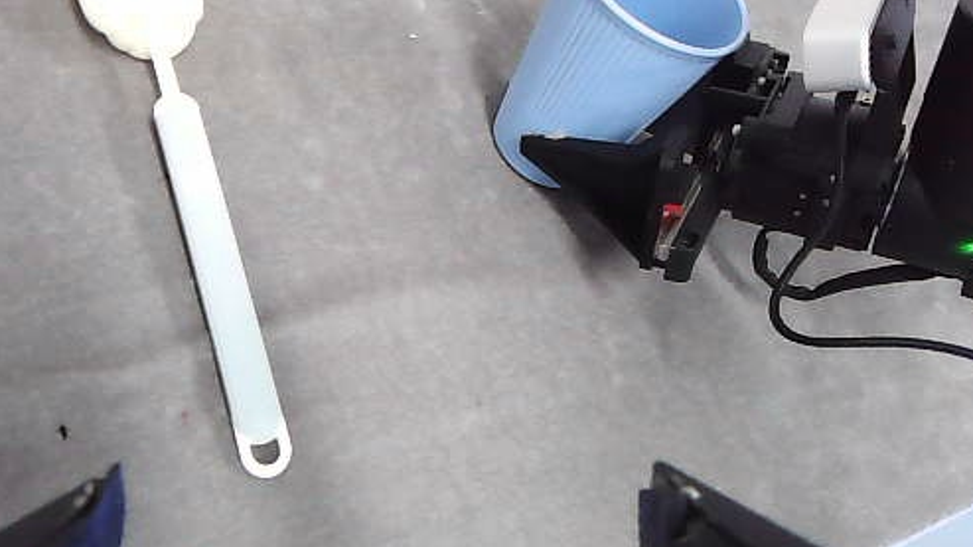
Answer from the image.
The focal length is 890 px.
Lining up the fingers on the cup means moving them 3.7 inches to the right and 2.2 inches up.
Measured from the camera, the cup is 13.6 inches away.
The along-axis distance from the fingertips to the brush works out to 9.0 inches.
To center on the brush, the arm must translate left.
